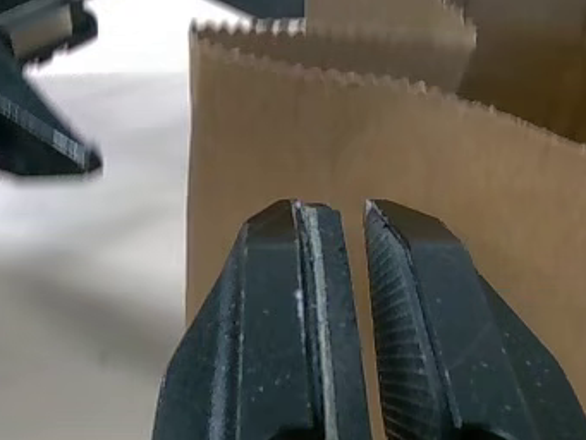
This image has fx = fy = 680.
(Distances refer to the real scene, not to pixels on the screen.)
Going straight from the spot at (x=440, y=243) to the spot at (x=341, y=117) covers 0.032 metres.
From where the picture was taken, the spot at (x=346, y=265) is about 0.073 metres away.
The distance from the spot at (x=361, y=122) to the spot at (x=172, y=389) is 0.053 metres.
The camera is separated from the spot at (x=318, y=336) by 0.065 metres.
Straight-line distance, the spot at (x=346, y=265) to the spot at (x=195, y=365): 0.019 metres.
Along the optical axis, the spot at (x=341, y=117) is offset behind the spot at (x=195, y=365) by 0.037 metres.
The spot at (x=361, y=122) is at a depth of 0.103 metres.
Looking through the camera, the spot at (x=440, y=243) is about 0.078 metres away.
